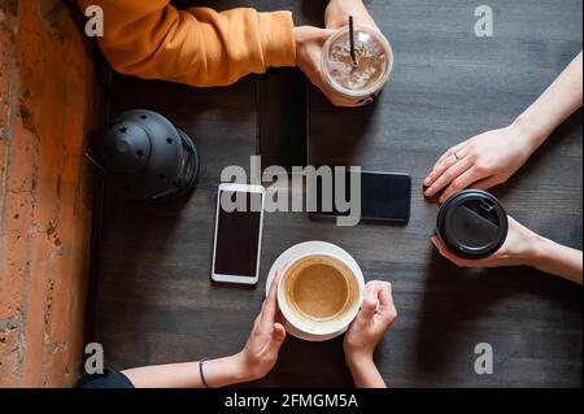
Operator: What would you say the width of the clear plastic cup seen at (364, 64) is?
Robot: 0.10 m
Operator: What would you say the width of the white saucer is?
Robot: 0.14 m
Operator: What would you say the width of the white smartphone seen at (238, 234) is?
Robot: 0.07 m
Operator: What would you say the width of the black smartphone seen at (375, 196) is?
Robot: 0.07 m
